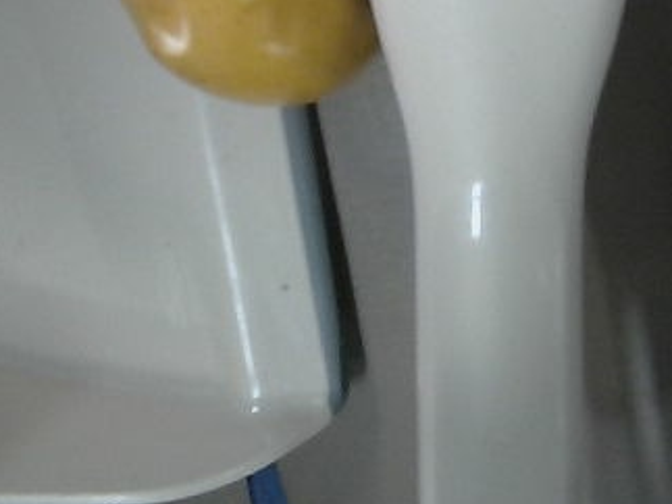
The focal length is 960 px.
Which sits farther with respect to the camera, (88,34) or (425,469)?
(88,34)

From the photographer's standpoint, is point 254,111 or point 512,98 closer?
point 512,98

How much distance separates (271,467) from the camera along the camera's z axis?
0.771ft

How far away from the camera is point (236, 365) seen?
22.4 cm

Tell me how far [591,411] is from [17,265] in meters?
0.138

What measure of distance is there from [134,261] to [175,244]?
1.2 centimetres

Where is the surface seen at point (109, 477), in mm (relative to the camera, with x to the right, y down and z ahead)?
(-46, 46, 203)

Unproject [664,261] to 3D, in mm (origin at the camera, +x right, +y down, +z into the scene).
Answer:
(64, 2, 181)

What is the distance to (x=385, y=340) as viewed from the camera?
212 millimetres

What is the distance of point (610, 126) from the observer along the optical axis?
0.177 meters

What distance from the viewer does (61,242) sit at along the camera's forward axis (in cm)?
23.1

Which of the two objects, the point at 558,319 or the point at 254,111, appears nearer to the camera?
the point at 558,319

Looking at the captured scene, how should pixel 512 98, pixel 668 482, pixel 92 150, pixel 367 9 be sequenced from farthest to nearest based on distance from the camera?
pixel 92 150 → pixel 668 482 → pixel 367 9 → pixel 512 98

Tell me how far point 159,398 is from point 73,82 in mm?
75

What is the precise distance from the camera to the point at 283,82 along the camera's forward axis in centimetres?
15.1

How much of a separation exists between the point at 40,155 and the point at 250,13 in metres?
0.097

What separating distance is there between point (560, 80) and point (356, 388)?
0.115 meters

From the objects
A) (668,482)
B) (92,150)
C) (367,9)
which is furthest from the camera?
(92,150)

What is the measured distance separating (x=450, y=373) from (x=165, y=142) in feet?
0.340

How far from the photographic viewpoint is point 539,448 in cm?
12.7

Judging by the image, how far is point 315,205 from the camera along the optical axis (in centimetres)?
20.4

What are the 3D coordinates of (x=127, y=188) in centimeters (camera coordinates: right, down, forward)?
(-4.6, -1.4, 21.8)

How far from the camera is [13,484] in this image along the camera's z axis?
7.99 inches
